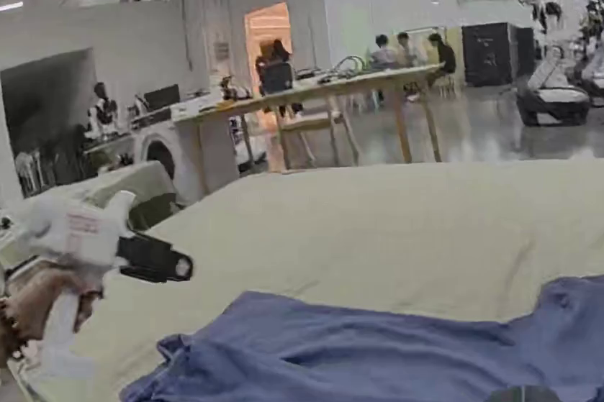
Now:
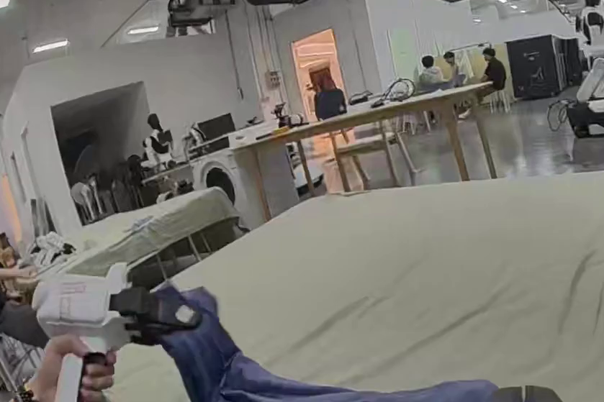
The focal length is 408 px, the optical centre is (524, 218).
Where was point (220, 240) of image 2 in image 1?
[156, 216]
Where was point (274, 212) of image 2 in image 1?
[212, 188]
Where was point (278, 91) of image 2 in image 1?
[227, 63]
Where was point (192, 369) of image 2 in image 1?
moved
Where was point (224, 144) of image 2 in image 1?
[167, 115]
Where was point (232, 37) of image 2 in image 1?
[186, 5]
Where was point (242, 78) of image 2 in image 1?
[192, 49]
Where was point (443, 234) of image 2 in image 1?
[381, 216]
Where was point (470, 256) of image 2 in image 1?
[407, 240]
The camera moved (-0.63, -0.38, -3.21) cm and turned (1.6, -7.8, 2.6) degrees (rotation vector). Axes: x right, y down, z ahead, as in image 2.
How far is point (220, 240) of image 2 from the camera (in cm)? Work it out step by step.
Match in image 1: (156, 216)
Lens distortion: too large to triangulate
Depth ≈ 198.5 cm
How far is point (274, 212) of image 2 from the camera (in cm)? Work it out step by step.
Match in image 1: (212, 188)
Lens distortion: too large to triangulate
Depth ≈ 269.7 cm
